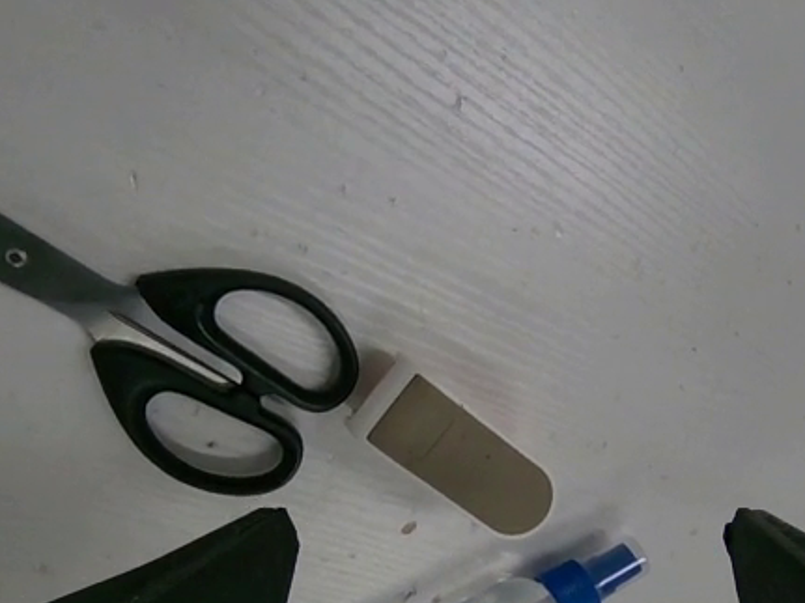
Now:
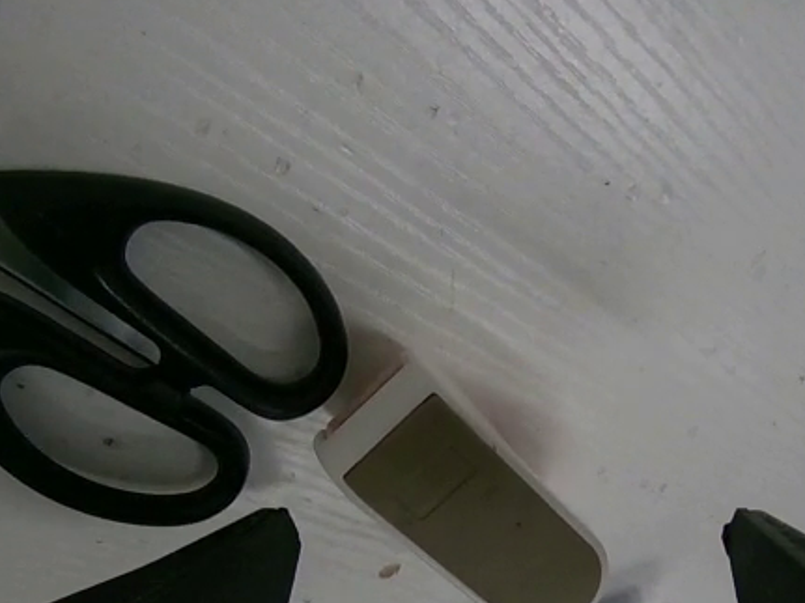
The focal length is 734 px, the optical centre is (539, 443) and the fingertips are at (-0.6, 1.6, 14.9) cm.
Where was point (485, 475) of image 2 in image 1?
[459, 424]
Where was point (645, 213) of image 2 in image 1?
[545, 245]
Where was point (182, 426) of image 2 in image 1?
[259, 423]
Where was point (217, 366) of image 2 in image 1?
[277, 381]
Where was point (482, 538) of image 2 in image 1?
[464, 470]
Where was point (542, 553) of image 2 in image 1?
[508, 477]
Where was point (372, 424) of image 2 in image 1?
[380, 401]
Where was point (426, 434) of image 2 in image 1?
[417, 401]
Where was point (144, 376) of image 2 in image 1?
[233, 391]
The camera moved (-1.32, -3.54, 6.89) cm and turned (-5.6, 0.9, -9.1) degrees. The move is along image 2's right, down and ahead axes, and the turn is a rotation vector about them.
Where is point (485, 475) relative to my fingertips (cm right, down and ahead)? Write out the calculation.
In image 1: (459, 424)
Lens distortion: small
Corrected for the turn = (459, 424) rotated by (5.6, -0.9, 9.1) degrees = (456, 338)
Shift in y = 338 - 475 = -137 px
Pixels from centre = 338 - 443 = -105 px
Depth = (focal length * move down - pixels from centre * move ahead) / shift = (734 * (-3.54) - (-105) * 6.89) / (-137) = (-2598.36 - (-723.45)) / (-137) = -1874.91 / (-137) = 13.7 cm
Right of the camera = (x - centre x) * depth / focal length = (485 - 539) * 13.7 / 734 = -1.0 cm
Down from the camera = (y - centre y) * depth / focal length = (475 - 443) * 13.7 / 734 = 0.6 cm
Offset = (right, down, depth) - fingertips = (-1.0, 0.6, 13.7) - (-0.6, 1.6, 14.9) = (-0.4, -1.0, -1.2) cm
Between the fingers? maybe
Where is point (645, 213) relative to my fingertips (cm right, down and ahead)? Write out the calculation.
In image 1: (545, 245)
Lens distortion: small
Corrected for the turn = (545, 245) rotated by (5.6, -0.9, 9.1) degrees = (572, 169)
Shift in x = 572 - 645 = -73 px
Pixels from centre = 572 - 539 = 33 px
Depth = (focal length * move right - pixels from centre * move ahead) / shift = (734 * (-1.32) - 33 * 6.89) / (-73) = (-968.88 - 227.37) / (-73) = -1196.25 / (-73) = 16.4 cm
Right of the camera = (x - centre x) * depth / focal length = (645 - 539) * 16.4 / 734 = 2.4 cm
Down from the camera = (y - centre y) * depth / focal length = (213 - 443) * 16.4 / 734 = -5.1 cm
Offset = (right, down, depth) - fingertips = (2.4, -5.1, 16.4) - (-0.6, 1.6, 14.9) = (3.0, -6.7, 1.5) cm
Between the fingers? no
